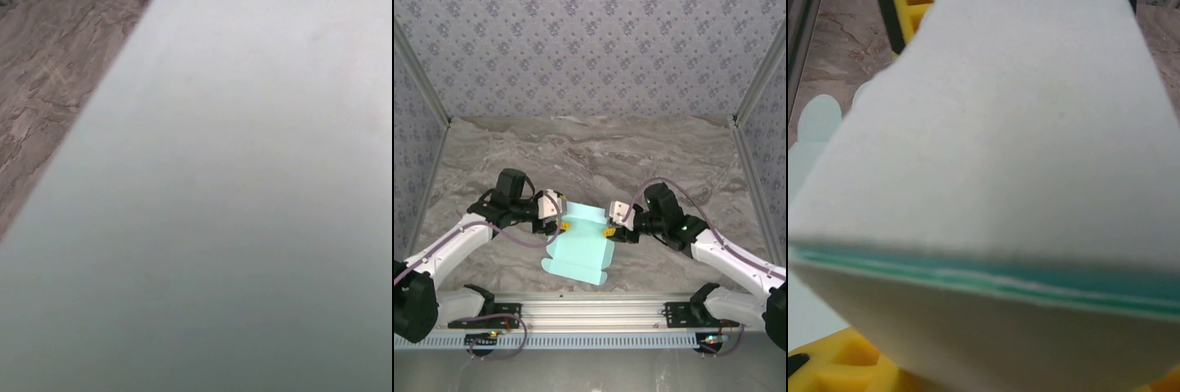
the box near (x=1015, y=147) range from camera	4.6 cm.
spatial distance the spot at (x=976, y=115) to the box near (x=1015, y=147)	0.9 cm.
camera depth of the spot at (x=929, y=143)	4.8 cm.
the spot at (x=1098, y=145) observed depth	4.4 cm.
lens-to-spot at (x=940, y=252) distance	4.0 cm.
